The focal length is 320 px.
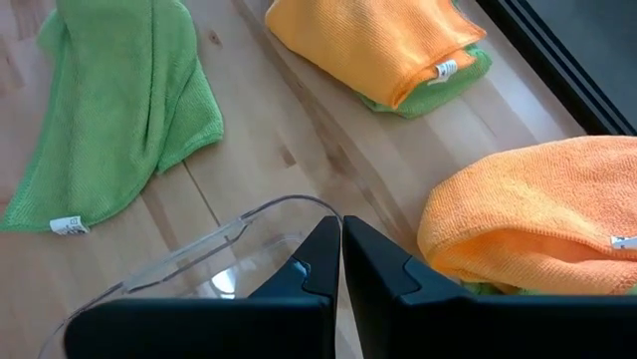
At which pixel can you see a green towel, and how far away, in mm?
(120, 100), 278 mm

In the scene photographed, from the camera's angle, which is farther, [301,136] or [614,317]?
[301,136]

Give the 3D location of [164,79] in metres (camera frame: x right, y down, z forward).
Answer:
(-0.133, -0.086, 0.282)

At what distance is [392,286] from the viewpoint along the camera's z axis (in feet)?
0.21

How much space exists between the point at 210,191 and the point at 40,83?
0.630 feet

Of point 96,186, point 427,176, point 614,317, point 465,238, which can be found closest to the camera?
point 614,317

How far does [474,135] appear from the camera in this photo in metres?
0.32

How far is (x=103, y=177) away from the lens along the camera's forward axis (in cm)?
26.9

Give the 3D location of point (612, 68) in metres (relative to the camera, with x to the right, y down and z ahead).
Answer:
(1.314, -0.487, 1.427)

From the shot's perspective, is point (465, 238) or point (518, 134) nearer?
point (465, 238)

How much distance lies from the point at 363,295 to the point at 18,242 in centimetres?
31.3

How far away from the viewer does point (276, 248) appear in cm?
27.7

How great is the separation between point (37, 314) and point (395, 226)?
0.30 metres

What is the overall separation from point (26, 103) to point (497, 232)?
0.41 metres

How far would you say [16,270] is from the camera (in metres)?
0.26

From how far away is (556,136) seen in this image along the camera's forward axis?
32.7 centimetres

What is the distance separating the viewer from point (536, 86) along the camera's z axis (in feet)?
1.12

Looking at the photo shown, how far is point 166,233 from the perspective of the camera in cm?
27.3
